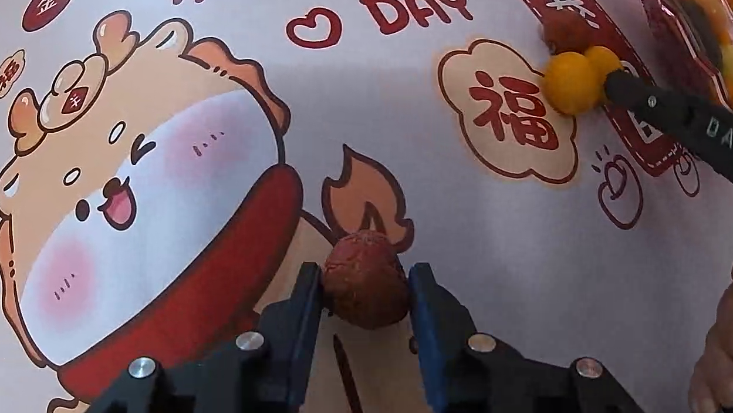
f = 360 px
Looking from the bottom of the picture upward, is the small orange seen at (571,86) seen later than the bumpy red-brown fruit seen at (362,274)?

Yes.

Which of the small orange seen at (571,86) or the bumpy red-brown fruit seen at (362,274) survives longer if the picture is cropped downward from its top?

The bumpy red-brown fruit.

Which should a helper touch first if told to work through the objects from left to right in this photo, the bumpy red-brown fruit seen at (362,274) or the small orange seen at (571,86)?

The bumpy red-brown fruit.

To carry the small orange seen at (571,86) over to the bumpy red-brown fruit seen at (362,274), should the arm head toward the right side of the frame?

No.

